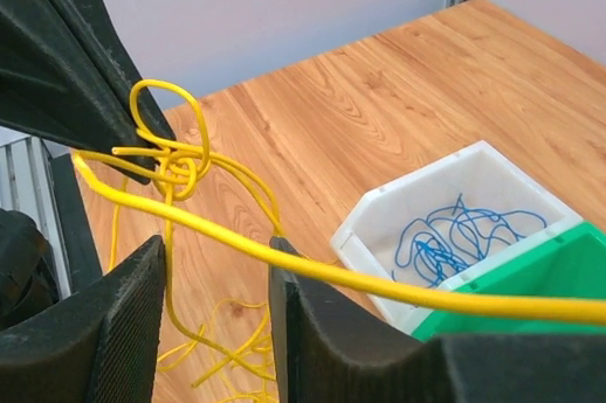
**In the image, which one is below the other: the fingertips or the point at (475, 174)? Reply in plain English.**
In the image, the fingertips are below the point at (475, 174).

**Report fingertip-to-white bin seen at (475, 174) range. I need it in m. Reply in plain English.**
The distance from the fingertips to the white bin seen at (475, 174) is 0.436 metres.

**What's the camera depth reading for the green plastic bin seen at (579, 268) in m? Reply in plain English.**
As far as I can tell, the green plastic bin seen at (579, 268) is 0.433 metres from the camera.

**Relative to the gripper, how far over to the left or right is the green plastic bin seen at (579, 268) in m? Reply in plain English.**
The left-right offset of the green plastic bin seen at (579, 268) with respect to the end effector is 0.301 metres right.

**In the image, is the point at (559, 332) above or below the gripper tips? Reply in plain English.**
The point at (559, 332) appears below the gripper tips in the image.

